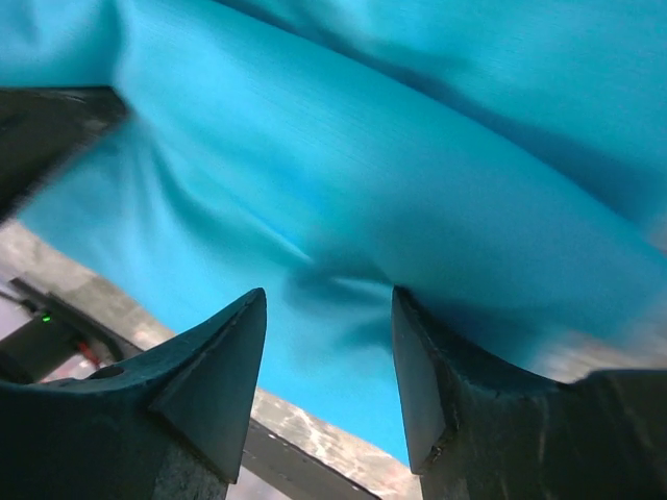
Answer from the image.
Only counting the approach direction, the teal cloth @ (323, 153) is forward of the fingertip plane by 0.010 meters.
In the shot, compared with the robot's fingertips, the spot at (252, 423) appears lower.
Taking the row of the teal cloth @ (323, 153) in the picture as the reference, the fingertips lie below it.
